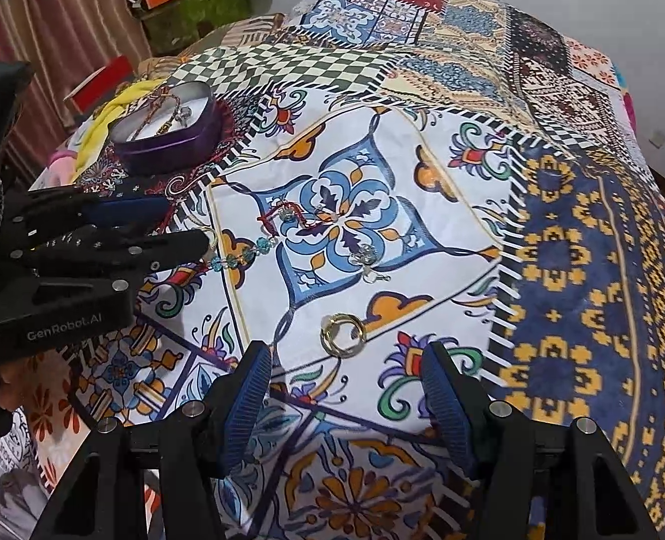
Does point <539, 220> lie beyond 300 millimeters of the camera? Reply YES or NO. NO
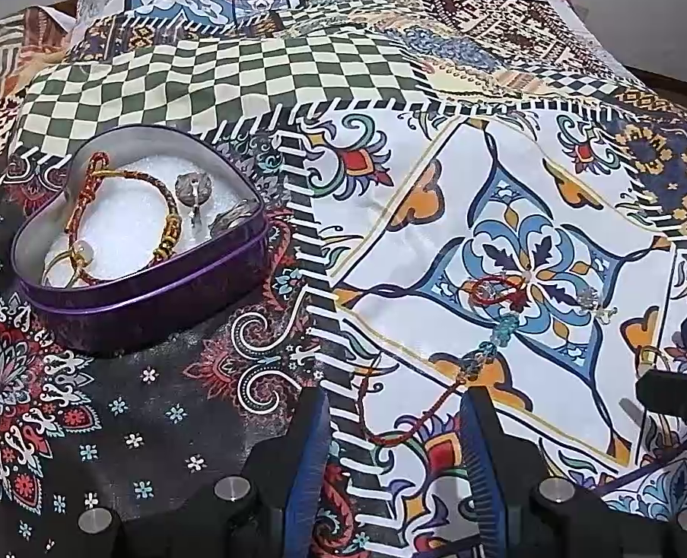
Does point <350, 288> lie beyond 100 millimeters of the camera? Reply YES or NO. YES
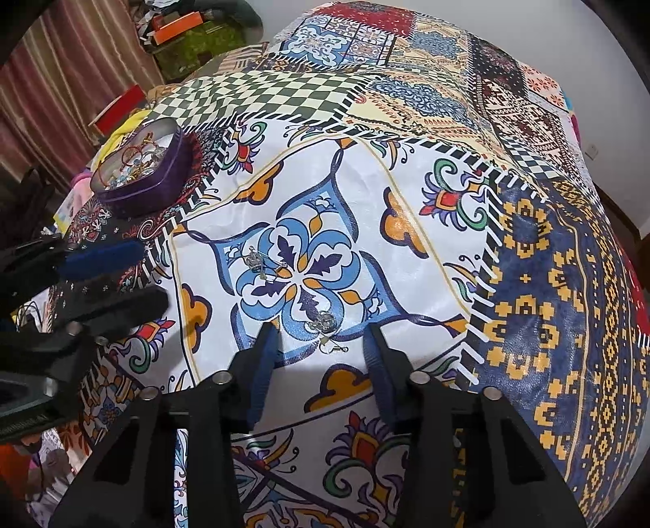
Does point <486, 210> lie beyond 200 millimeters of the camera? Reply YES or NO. NO
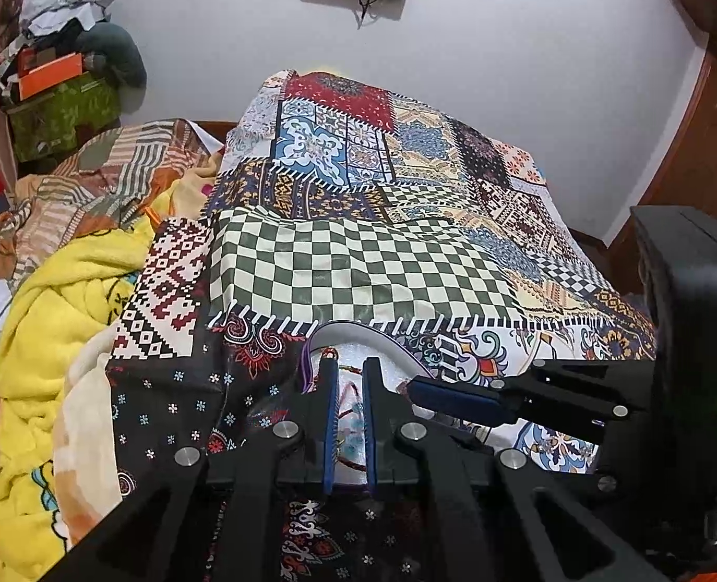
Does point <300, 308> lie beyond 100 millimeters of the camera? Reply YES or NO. YES
